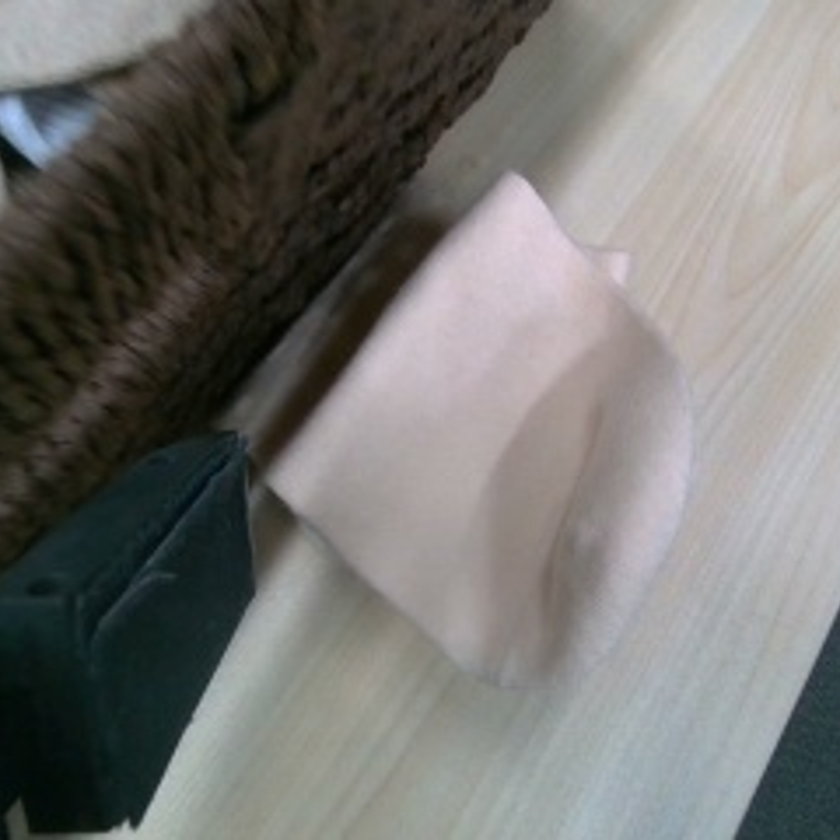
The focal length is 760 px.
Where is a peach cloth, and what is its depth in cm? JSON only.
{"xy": [484, 463], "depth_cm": 15.2}
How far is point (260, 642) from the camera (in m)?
0.166
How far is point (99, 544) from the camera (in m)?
0.068
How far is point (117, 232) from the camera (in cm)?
7.6
